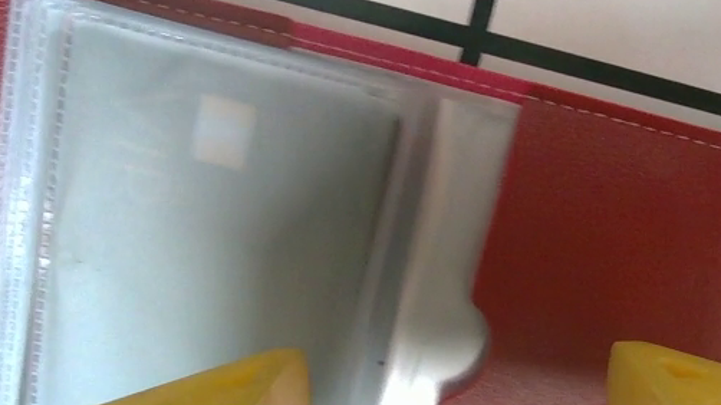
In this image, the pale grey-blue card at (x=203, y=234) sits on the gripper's left.
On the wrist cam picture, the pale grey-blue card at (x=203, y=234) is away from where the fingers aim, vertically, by 2.0 cm up.
